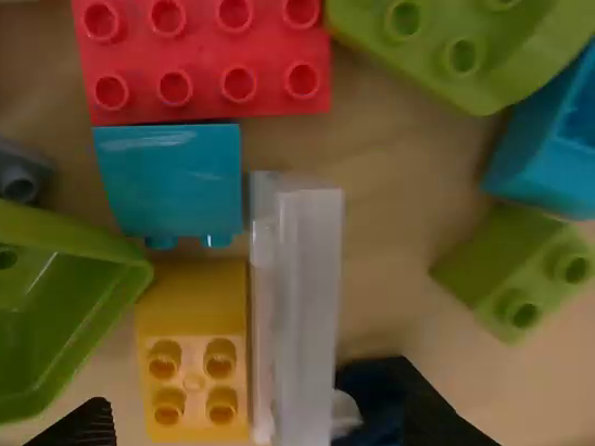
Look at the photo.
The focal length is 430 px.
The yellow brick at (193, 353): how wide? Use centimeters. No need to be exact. 3 centimeters wide.
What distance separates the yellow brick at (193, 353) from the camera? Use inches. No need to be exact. Roughly 5 inches from the viewpoint.
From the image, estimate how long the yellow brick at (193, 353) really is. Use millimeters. I'd guess 55 millimeters.
